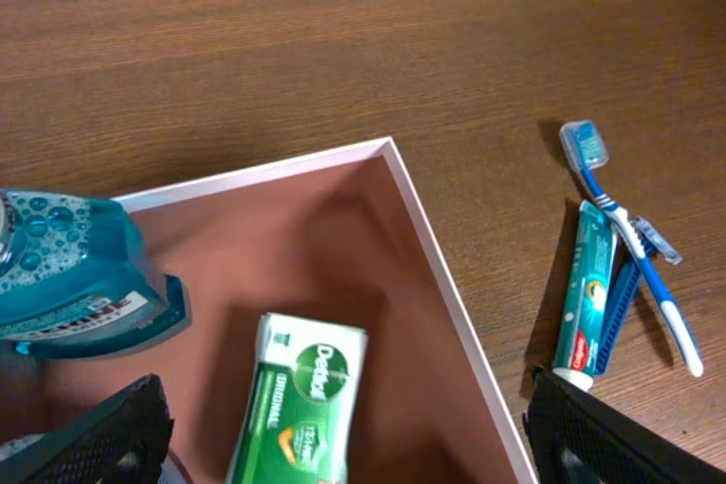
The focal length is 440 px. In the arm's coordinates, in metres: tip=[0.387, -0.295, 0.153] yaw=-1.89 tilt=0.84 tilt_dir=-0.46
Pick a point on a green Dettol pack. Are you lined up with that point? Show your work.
Green Dettol pack: pixel (304, 402)
Where the gripper would land if it went straight down: (307, 404)
Gap right in the picture ≈ -0.002 m
Gap up in the picture ≈ 0.002 m
Picture right, in the arm's axes = (cos(yaw), sin(yaw)) = (cos(-1.89), sin(-1.89)) = (-0.314, -0.949)
Picture up, in the arm's axes = (-sin(yaw), cos(yaw)) = (0.949, -0.314)
Move = gap right · picture right + gap up · picture up = -0.002 · (-0.314, -0.949) + 0.002 · (0.949, -0.314) = (0.003, 0.001) m
New position = tip + move = (0.387, -0.295) + (0.003, 0.001) = (0.390, -0.294) m
Length of the move = √(0.003² + 0.001²) = 0.003 m
Lined up (within 0.02 m)? 0.003 < 0.02, so yes
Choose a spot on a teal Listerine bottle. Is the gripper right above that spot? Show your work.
Teal Listerine bottle: pixel (42, 274)
Where the gripper would land if it went straight down: (307, 404)
Gap right in the picture ≈ -0.081 m
Gap up in the picture ≈ 0.030 m
Picture right, in the arm's axes = (cos(yaw), sin(yaw)) = (cos(-1.89), sin(-1.89)) = (-0.314, -0.949)
Picture up, in the arm's axes = (-sin(yaw), cos(yaw)) = (0.949, -0.314)
Move = gap right · picture right + gap up · picture up = -0.081 · (-0.314, -0.949) + 0.030 · (0.949, -0.314) = (0.054, 0.067) m
New position = tip + move = (0.387, -0.295) + (0.054, 0.067) = (0.441, -0.228) m
Length of the move = √(0.054² + 0.067²) = 0.086 m
Lined up (within 0.02 m)? 0.086 ≥ 0.02, so no
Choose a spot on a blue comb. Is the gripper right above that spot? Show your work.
Blue comb: pixel (613, 323)
Where the gripper would land if it went straight down: (307, 404)
Gap right in the picture ≈ 0.197 m
Gap up in the picture ≈ 0.053 m
Picture right, in the arm's axes = (cos(yaw), sin(yaw)) = (cos(-1.89), sin(-1.89)) = (-0.314, -0.949)
Picture up, in the arm's axes = (-sin(yaw), cos(yaw)) = (0.949, -0.314)
Move = gap right · picture right + gap up · picture up = 0.197 · (-0.314, -0.949) + 0.053 · (0.949, -0.314) = (-0.012, -0.204) m
New position = tip + move = (0.387, -0.295) + (-0.012, -0.204) = (0.375, -0.499) m
Length of the move = √((-0.012)² + (-0.204)²) = 0.204 m
Lined up (within 0.02 m)? 0.204 ≥ 0.02, so no
